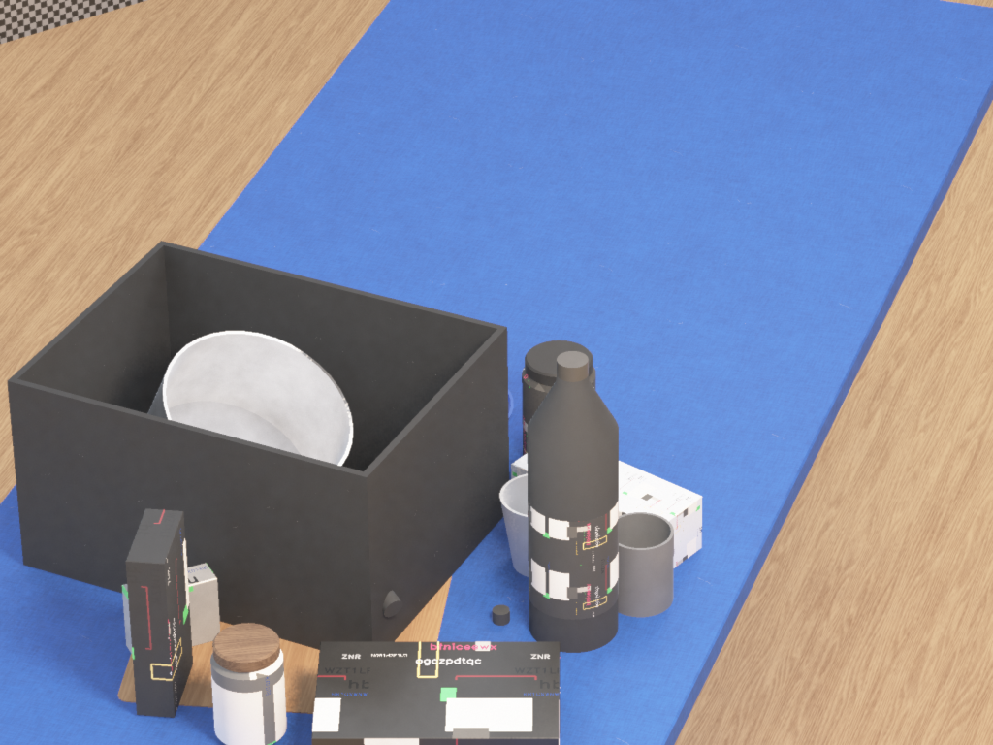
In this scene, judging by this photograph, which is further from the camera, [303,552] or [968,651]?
[968,651]

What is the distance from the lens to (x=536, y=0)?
17.437ft

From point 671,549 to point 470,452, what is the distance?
0.741 feet

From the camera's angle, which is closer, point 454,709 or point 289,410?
point 454,709

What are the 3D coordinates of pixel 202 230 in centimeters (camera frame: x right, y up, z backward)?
(-46.7, 22.5, -671.6)

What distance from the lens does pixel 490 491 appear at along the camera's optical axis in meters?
4.292

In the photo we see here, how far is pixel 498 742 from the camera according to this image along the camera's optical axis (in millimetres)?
3922

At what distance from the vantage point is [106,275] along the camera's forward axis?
660.4 cm

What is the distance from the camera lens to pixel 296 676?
4.111 metres

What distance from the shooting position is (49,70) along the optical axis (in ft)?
23.550

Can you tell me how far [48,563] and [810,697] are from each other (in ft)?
5.436

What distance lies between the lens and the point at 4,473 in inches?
241.45

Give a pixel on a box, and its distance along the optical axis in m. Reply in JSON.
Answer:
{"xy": [437, 694], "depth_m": 3.978}

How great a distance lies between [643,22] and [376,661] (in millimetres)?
1455

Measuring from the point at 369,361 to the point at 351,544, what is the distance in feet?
1.057

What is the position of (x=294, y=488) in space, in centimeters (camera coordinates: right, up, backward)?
(-19.4, -11.1, -405.7)

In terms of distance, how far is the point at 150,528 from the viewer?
4010 millimetres

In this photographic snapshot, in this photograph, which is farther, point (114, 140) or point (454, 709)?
point (114, 140)
